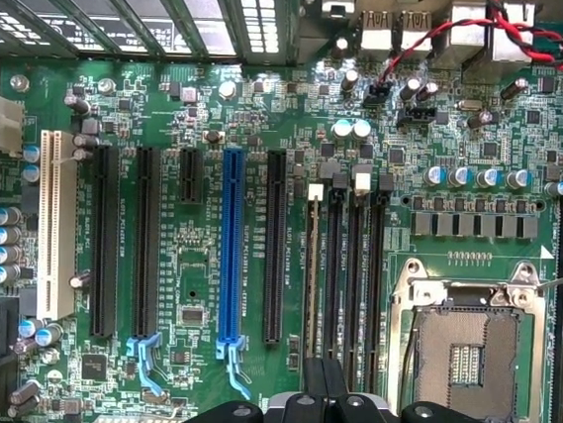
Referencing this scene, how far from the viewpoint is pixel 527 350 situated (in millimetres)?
187

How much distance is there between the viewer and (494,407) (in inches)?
7.30

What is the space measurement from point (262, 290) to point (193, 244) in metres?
0.041

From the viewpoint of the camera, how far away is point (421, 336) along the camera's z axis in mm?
187

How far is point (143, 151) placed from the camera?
0.183 meters

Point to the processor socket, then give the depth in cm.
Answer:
(469, 351), 18.7 cm

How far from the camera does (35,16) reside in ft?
0.522

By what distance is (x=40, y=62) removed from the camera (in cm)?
19.5

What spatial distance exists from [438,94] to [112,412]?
22.6 cm

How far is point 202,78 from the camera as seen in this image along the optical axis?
0.194 meters

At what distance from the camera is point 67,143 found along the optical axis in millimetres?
181

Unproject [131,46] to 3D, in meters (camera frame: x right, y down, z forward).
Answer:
(-0.069, -0.075, 0.181)

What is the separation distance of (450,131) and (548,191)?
0.187 ft

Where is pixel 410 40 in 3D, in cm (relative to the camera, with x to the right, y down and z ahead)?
(5.8, -7.8, 17.6)

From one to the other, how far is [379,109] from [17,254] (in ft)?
0.626

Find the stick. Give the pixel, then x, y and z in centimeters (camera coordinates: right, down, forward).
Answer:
[314, 268], at (1.6, 2.8, 18.6)
